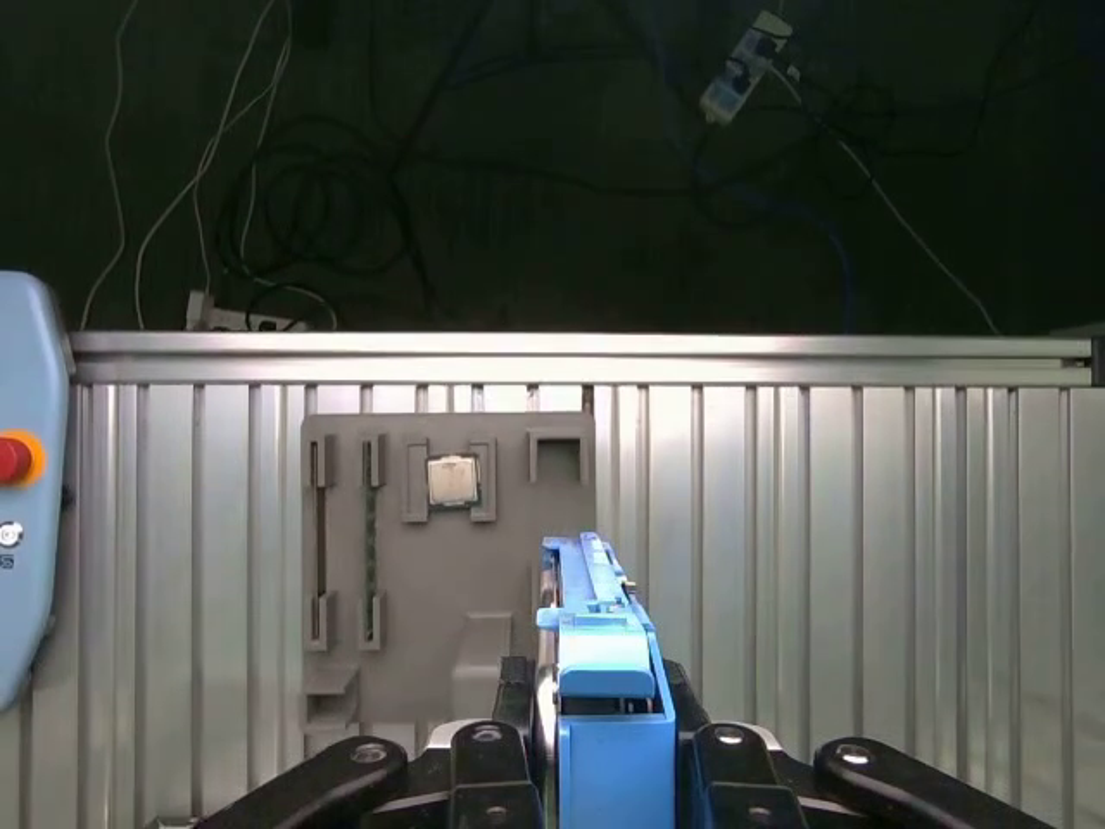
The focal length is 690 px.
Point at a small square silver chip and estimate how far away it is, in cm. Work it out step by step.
Location: (451, 474)
Edges: (429, 480), (479, 480)
Span in the image = 479 - 429 = 50 px
Physical span ≈ 3.4 cm
Depth = focal length · physical span / span in the image = 690 · 3.4 / 50 = 46.9 cm
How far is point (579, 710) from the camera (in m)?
0.121
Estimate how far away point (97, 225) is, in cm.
130.9
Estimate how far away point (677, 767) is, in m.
0.116
